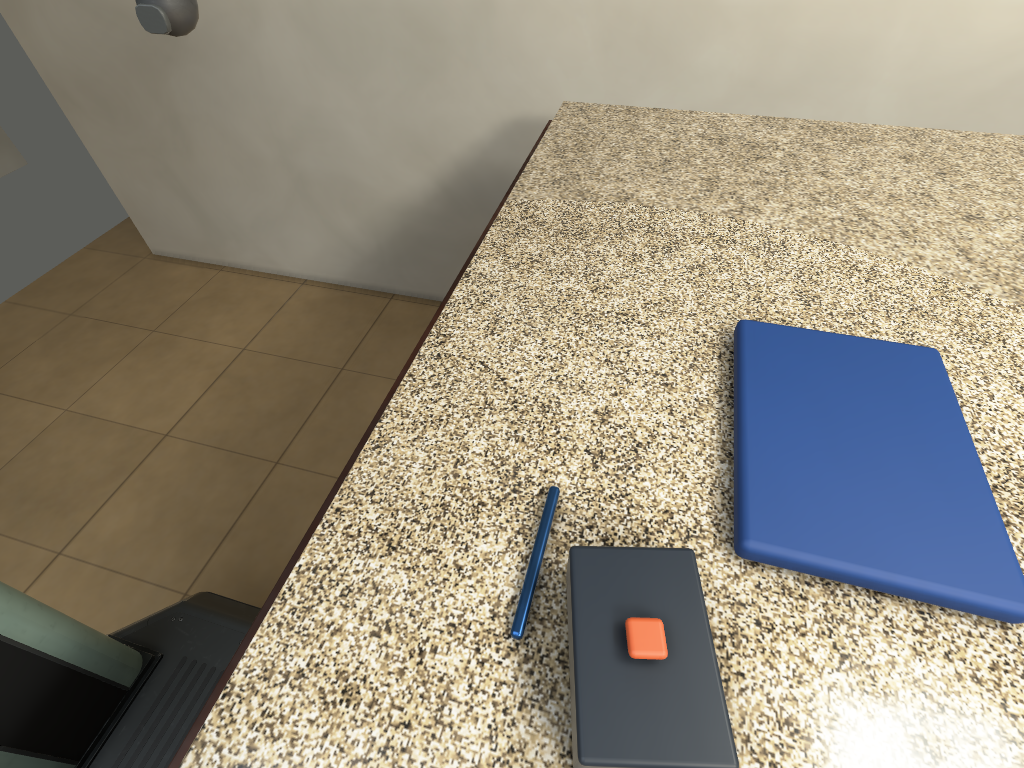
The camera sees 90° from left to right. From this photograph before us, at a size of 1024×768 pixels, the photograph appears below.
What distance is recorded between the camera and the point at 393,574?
0.414 meters

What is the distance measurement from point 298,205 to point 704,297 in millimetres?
1790

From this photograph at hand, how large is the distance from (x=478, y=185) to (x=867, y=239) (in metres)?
1.239

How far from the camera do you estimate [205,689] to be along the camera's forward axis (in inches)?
37.96

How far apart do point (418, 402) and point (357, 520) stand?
0.138 m

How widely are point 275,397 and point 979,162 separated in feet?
6.224

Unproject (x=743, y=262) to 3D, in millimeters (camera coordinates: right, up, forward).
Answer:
(306, 161, 683)

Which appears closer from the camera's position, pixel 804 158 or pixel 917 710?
pixel 917 710

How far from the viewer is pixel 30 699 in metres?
0.778

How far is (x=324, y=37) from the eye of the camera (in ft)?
4.889

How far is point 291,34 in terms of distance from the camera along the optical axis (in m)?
1.510

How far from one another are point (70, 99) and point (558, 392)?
240.8 centimetres

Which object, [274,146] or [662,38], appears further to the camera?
[274,146]

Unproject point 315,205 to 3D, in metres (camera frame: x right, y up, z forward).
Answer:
(-0.740, 0.673, 1.944)

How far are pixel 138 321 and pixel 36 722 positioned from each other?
1.704 metres

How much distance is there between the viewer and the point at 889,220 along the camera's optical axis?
0.741 meters

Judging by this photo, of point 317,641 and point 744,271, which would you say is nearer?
point 317,641

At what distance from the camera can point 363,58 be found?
1502 mm

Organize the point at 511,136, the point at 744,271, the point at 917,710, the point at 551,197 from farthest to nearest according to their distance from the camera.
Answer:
the point at 511,136
the point at 551,197
the point at 744,271
the point at 917,710

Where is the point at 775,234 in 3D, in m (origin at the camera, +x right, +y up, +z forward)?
(0.370, 0.210, 0.725)

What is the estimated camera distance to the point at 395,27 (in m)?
1.418

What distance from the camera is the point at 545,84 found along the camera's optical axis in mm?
1417

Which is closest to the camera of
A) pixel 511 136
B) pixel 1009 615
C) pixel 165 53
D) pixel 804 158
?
pixel 1009 615
